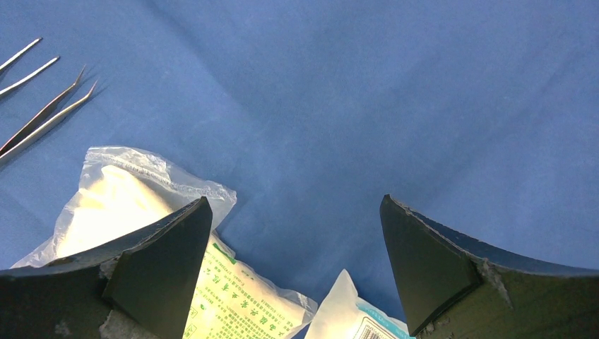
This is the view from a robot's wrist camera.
Prompt: How far does the TCP still need to travel forward to reach the level of the cloth at [325, 104]? In metres, please.
Response: About 0.094 metres.

Prompt: Is 0.09 metres more than the distance from the fingertips to the pointed tweezers at [36, 127]? (yes/no)
Response: No.

Prompt: Give me the side offset to the cloth at [325, 104], measured from the fingertips. In metres, please.
Response: Right by 0.021 metres.

